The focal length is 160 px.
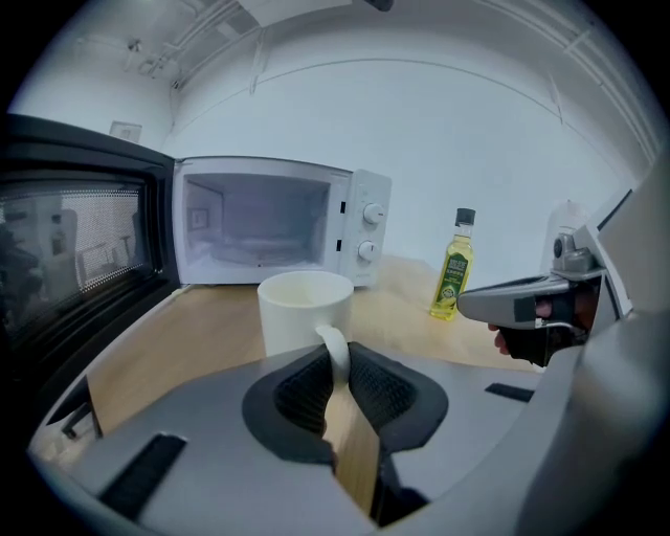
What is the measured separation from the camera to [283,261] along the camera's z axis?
0.354 meters

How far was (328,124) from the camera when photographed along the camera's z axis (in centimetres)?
80.0

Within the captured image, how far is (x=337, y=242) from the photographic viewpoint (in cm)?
32.8

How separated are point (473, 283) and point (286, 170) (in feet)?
3.511

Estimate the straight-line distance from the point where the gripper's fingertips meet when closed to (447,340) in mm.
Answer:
206

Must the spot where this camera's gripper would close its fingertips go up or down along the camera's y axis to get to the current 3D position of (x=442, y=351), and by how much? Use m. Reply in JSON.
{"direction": "down", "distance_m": 0.068}

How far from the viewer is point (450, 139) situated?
647 mm

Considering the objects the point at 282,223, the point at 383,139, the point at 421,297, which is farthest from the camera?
the point at 383,139

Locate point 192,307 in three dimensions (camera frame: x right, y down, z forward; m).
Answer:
(-0.243, 0.068, 0.208)

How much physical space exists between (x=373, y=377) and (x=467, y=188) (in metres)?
1.071

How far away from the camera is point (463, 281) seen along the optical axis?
0.229 meters

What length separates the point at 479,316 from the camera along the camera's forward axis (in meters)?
0.114

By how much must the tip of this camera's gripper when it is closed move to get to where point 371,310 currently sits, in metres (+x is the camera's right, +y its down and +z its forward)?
(0.058, 0.027, 0.174)

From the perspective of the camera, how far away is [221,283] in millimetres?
273

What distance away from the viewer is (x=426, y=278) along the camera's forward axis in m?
0.494

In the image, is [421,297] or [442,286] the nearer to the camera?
[442,286]

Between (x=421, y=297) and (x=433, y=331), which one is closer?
(x=433, y=331)

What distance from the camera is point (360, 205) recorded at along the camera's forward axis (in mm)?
289

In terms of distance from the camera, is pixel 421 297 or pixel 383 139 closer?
pixel 421 297

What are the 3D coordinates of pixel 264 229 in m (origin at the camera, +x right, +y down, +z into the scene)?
(-0.241, -0.127, 0.499)

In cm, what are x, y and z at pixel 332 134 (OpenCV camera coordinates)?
(-2.2, -82.8, 81.3)

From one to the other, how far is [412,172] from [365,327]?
2.979 feet

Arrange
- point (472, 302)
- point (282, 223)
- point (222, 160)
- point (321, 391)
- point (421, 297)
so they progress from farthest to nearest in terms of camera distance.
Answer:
point (282, 223) → point (421, 297) → point (222, 160) → point (472, 302) → point (321, 391)

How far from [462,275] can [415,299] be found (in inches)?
5.10

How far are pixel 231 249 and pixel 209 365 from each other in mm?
349

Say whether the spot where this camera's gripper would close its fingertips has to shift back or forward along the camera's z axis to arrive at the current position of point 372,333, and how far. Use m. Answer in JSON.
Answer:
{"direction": "forward", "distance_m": 0.113}

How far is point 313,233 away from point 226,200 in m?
0.316
